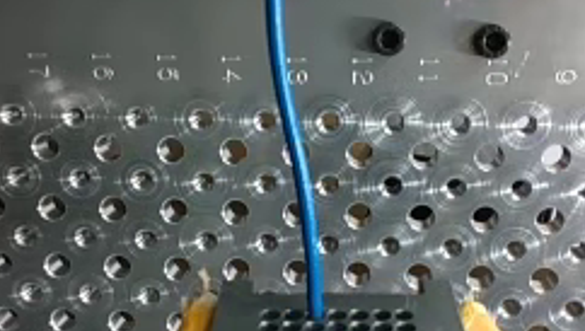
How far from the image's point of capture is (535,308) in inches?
9.12

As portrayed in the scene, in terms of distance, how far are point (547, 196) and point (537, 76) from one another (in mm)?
38

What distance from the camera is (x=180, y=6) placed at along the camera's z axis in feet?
0.73

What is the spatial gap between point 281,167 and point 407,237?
46 mm

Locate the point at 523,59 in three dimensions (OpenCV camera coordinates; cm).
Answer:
(6.8, -3.1, 21.6)

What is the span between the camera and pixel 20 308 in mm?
251

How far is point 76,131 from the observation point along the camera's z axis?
0.772 feet

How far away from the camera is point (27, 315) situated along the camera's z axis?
0.25 metres

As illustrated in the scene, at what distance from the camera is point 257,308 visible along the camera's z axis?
0.13m

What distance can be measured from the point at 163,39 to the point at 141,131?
0.096ft

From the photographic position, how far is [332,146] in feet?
0.75

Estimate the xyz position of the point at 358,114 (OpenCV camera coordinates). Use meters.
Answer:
(0.020, -0.016, 0.225)

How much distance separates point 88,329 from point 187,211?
2.20 inches

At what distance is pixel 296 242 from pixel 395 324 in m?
0.11

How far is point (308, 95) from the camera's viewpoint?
0.739 ft

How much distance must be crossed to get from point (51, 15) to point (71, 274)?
8.3 centimetres

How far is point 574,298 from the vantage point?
230 millimetres

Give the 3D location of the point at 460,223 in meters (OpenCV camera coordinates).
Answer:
(0.053, 0.018, 0.229)
